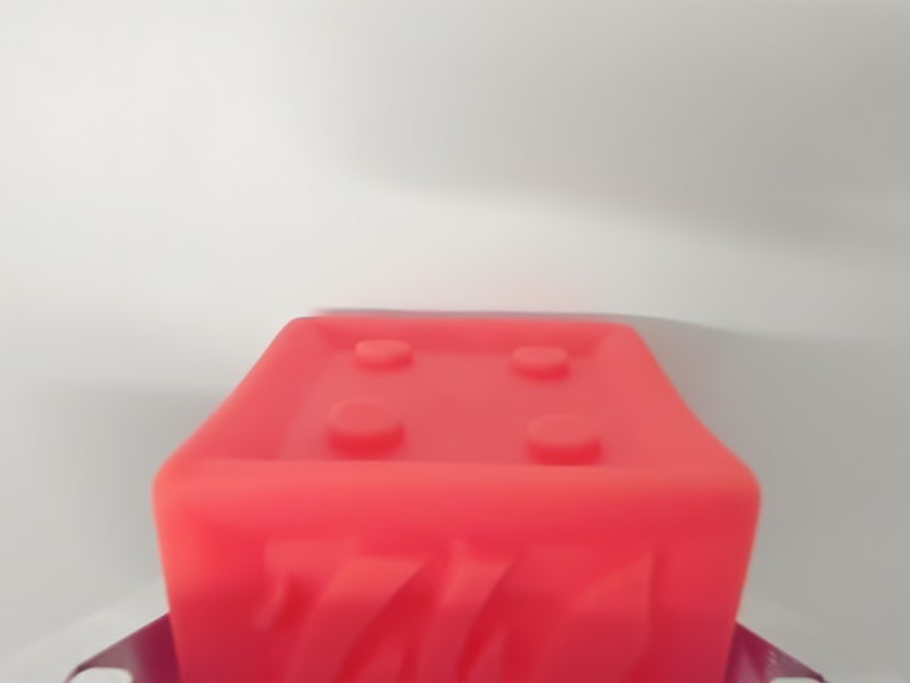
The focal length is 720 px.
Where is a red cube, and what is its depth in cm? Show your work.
Pixel: (421, 498)
Endpoints: (155, 499), (757, 499)
Size in the image = 757 - 155 = 602 px
Physical size ≈ 5.5 cm
Distance from the camera = focal length · physical size / size in the image = 720 · 5.5 / 602 = 6.6 cm
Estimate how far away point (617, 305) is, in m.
0.116
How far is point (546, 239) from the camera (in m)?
0.114
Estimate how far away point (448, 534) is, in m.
0.066
